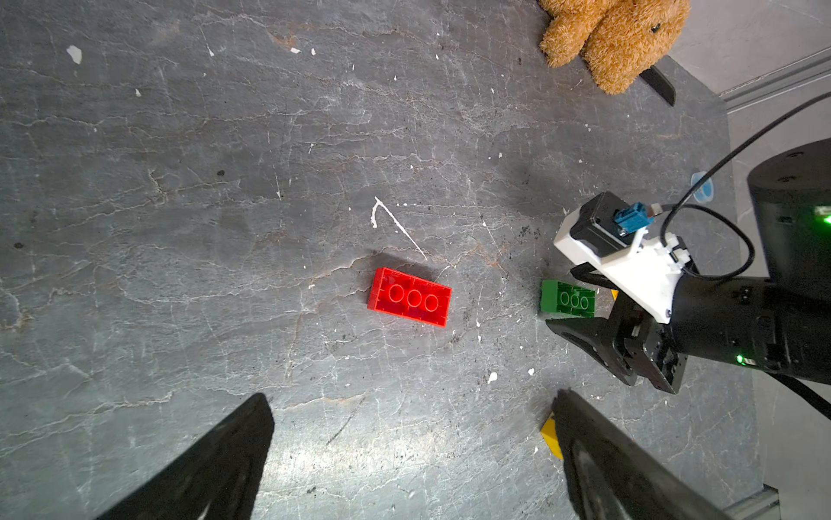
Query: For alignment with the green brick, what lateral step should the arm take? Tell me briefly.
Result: 16.1 cm right or so.
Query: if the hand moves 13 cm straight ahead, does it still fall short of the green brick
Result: yep
